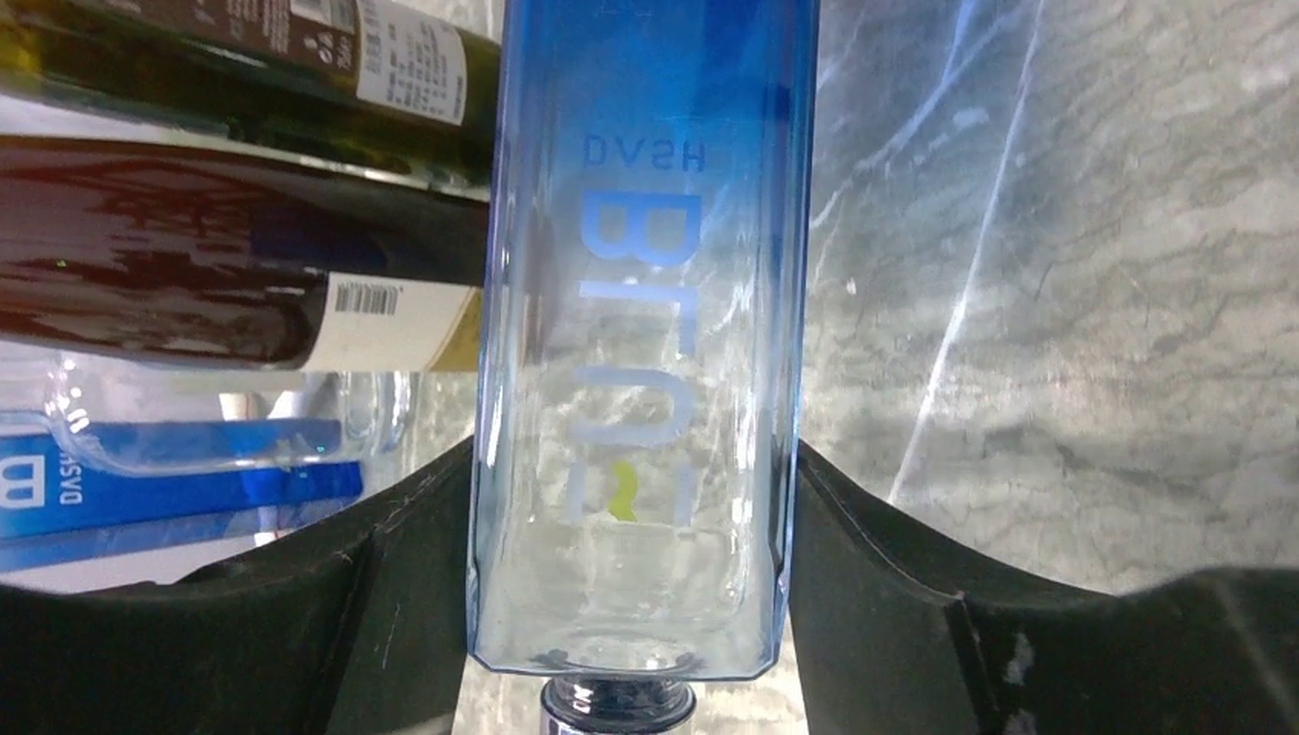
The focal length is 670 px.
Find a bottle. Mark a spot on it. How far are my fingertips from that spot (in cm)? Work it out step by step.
Where the fingertips would meet: at (635, 448), depth ≈ 14.9 cm
Bottle: at (204, 259), depth ≈ 19.7 cm
Ahead = object depth - fingertip depth = 19.7 - 14.9 = 4.8 cm
Right of the fingertips ≈ -13.1 cm
Down from the fingertips ≈ -5.0 cm
Straight-line distance = √(ahead² + right² + down²) = √(4.8² + (-13.1)² + (-5.0)²) = 14.8 cm
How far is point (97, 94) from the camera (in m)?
0.226
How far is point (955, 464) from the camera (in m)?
0.177
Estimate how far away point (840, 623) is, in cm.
9.1
